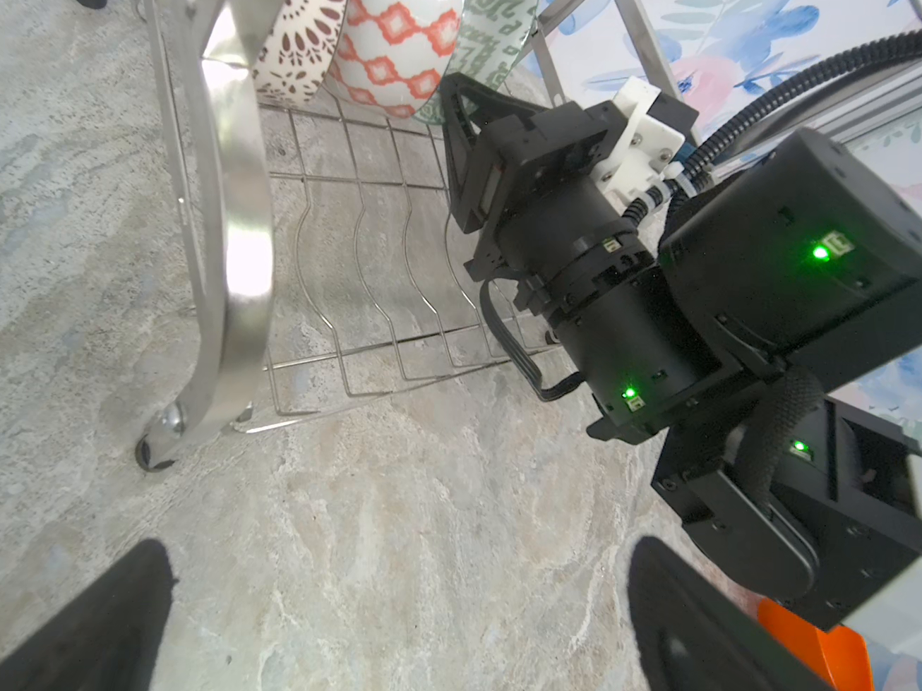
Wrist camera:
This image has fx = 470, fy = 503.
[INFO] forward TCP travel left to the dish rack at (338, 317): 18.7 cm
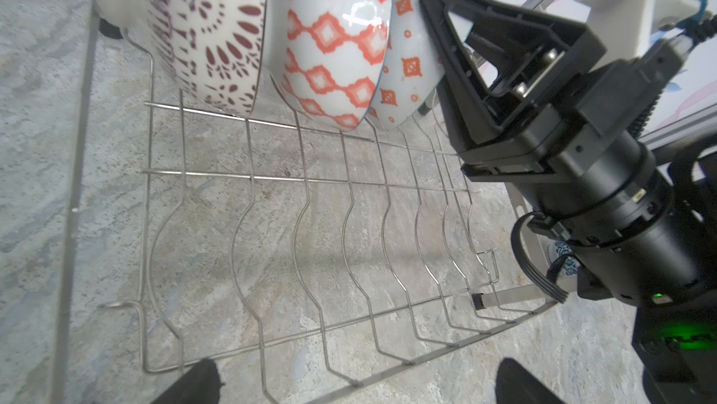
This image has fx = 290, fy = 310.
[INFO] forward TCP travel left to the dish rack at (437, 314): 14.1 cm
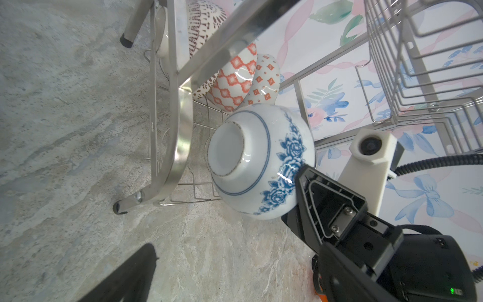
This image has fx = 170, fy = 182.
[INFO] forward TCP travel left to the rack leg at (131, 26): 23.0 cm
